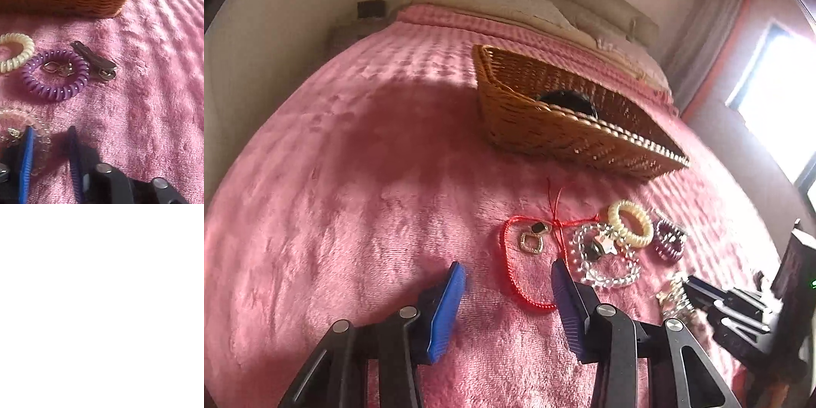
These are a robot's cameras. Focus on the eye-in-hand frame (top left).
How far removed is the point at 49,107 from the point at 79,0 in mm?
120

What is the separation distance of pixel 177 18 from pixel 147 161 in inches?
8.61

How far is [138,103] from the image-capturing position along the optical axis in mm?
148

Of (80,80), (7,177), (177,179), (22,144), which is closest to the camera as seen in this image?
(7,177)

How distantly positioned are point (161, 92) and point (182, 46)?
3.36 inches

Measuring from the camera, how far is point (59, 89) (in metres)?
0.14

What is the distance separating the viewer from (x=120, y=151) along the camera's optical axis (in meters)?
0.12

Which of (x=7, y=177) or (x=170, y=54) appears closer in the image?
(x=7, y=177)

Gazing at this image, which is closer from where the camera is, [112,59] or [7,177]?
[7,177]

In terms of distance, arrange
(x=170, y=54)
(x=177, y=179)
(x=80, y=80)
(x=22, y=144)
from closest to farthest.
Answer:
(x=22, y=144) → (x=177, y=179) → (x=80, y=80) → (x=170, y=54)

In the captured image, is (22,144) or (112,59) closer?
(22,144)

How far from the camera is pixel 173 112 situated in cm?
14.9

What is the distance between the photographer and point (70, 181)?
0.351ft

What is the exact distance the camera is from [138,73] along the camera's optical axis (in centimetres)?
16.5

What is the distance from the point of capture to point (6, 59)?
0.503ft

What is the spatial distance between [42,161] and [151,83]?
0.359ft

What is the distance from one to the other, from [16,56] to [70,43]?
0.177 feet

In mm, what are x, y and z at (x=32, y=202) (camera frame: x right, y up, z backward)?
(-37, -60, -94)

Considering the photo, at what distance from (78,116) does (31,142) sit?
0.04 meters

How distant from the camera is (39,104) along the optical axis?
0.13 metres

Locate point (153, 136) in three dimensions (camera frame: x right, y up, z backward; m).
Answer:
(0.039, -0.025, -0.134)

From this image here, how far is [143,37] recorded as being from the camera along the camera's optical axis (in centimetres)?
20.2

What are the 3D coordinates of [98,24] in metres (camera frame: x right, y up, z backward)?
(-0.001, 0.086, -0.200)
